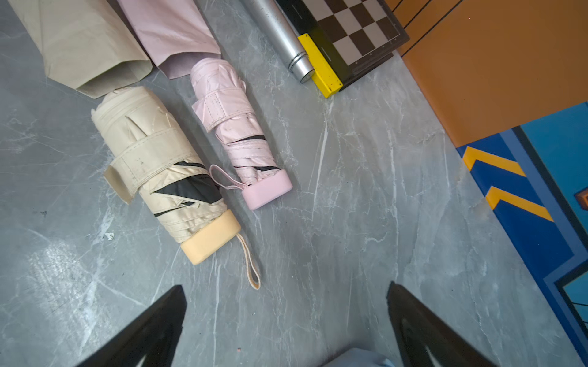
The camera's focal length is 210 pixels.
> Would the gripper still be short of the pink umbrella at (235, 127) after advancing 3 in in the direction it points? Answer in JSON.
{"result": true}
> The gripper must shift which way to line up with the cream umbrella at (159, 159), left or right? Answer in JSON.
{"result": "left"}
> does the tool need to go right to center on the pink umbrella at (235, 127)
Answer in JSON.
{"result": false}
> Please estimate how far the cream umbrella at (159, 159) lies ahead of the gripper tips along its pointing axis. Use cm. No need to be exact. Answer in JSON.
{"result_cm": 10}
